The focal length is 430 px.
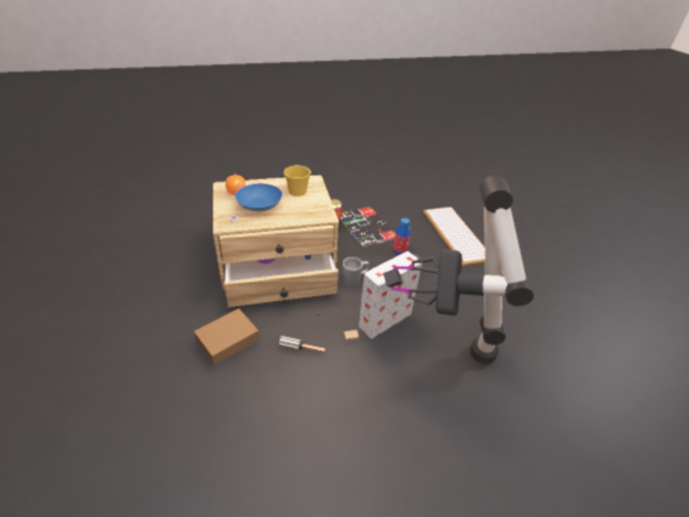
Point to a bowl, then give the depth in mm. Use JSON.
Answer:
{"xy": [258, 197], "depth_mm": 1424}

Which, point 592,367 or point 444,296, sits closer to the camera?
point 444,296

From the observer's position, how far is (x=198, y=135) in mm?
2316

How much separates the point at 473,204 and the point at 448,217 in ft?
0.661

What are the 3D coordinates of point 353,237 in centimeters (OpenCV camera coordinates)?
(3.6, -8.3, 167.9)

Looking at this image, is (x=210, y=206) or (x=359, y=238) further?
(x=210, y=206)

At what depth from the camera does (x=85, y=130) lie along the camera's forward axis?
2.293 m

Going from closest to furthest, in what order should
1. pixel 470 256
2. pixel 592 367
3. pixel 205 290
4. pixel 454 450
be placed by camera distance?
1. pixel 454 450
2. pixel 592 367
3. pixel 205 290
4. pixel 470 256

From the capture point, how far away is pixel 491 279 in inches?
39.08

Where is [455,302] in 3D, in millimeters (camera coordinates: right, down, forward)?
(262, 104, 1020)

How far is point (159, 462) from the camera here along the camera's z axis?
985 mm

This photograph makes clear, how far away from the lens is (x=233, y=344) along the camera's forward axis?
47.25 inches

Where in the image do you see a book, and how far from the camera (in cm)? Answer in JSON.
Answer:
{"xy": [366, 226], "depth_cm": 172.2}

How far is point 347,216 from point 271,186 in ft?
1.427

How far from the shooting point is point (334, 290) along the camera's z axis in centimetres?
140.7

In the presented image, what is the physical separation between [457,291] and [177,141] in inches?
71.45

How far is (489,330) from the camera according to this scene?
1169 mm

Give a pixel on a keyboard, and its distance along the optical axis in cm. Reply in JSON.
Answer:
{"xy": [456, 234], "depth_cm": 169.8}

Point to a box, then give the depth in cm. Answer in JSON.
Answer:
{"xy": [226, 336], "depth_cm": 121.8}

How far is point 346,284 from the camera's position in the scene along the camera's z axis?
1.465m

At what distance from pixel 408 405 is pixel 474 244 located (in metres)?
0.761
